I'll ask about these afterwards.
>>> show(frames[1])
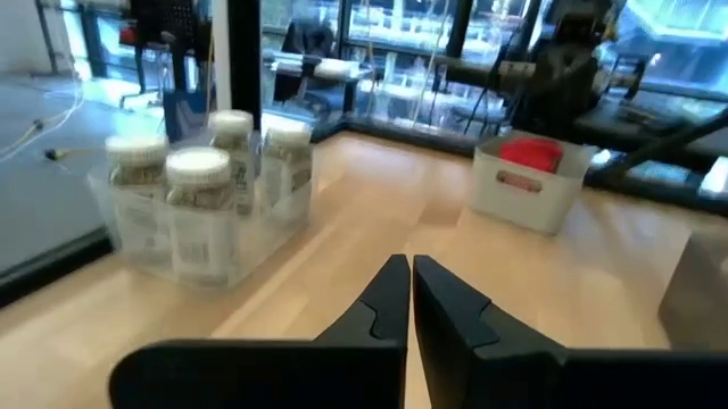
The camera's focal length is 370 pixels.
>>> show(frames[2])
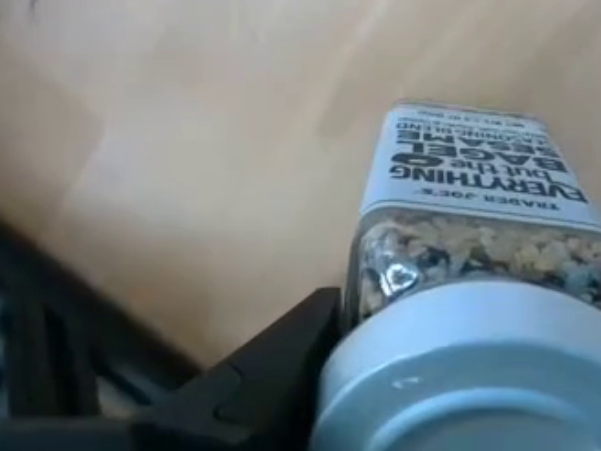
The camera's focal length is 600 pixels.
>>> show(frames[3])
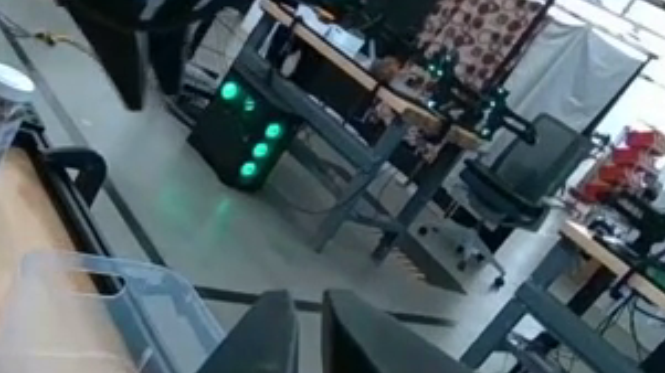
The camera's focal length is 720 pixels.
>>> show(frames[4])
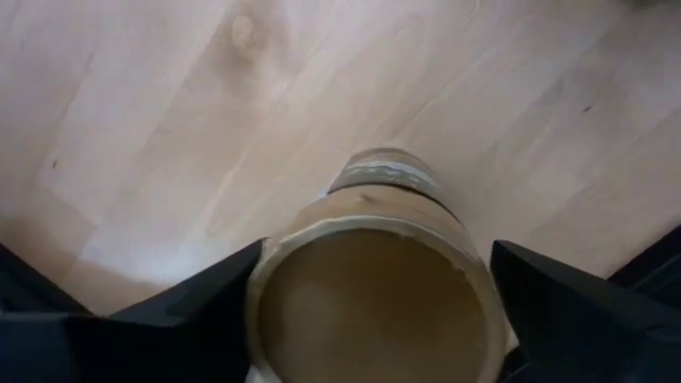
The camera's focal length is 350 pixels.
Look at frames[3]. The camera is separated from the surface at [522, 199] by 437.6 cm.
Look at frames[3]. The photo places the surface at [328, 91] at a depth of 368.4 cm.
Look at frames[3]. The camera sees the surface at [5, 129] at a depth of 59.2 cm.
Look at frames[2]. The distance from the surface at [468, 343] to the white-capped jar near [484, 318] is 0.4 cm.
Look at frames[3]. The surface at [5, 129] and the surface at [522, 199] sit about 402.4 cm from each other.
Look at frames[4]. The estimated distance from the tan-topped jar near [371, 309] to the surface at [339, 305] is 0.7 cm.
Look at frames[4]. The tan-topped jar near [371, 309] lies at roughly 7.8 cm from the camera.
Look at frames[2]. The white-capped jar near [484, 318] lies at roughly 6.3 cm from the camera.
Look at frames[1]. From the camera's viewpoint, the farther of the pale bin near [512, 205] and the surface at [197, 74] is the surface at [197, 74].
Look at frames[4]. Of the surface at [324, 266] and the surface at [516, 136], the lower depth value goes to the surface at [324, 266].
